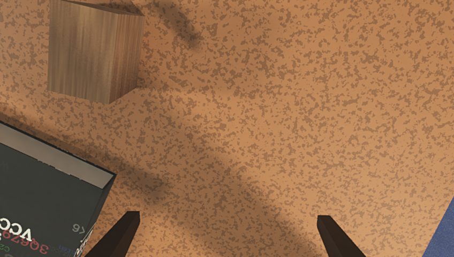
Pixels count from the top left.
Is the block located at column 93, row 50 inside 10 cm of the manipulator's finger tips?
Nope.
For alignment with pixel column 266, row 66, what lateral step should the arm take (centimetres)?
right 2.9
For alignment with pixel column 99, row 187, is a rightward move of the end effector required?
Nope.
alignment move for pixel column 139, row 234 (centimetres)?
left 8.9 / down 8.7
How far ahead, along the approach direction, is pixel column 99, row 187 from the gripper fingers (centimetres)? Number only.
7.7
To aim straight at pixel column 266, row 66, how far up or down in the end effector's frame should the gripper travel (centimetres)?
up 7.9
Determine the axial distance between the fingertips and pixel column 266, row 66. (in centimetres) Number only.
9.5
